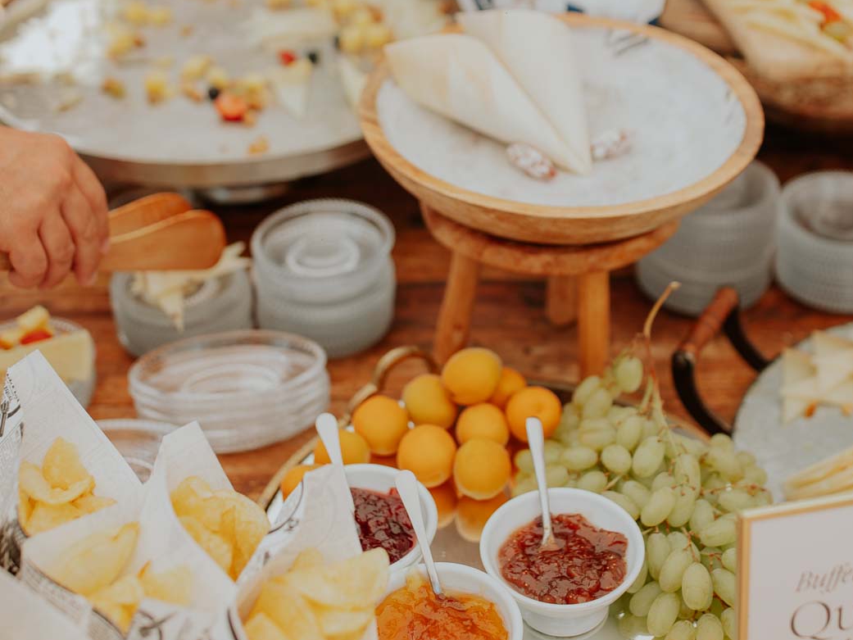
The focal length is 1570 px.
Q1. How much distance separates the camera from the pile of orange fruit, in cm? No need to be exact. Number only.
A1. 95

Q2. Need the pile of orange fruit's length. (in cm) No need to be exact. Number only.
A2. 17

Q3. Tell me the distance from the viewpoint to the bunch of green grapes. (in cm) No need to be exact. Number only.
A3. 84

Q4. Report the point-to-point distance between the bunch of green grapes at (664, 514) and the pile of orange fruit at (451, 433). (in cm) No need to be exact. Number only.
A4. 17

